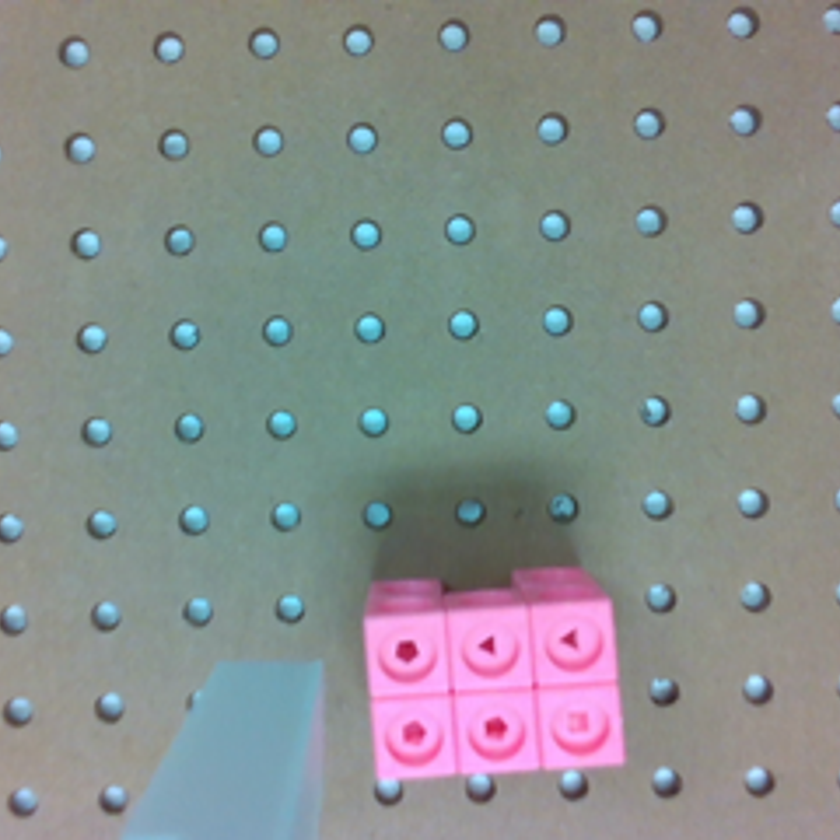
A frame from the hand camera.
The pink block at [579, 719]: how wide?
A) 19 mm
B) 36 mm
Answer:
A
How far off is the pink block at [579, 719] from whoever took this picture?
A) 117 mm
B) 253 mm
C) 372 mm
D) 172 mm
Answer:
B
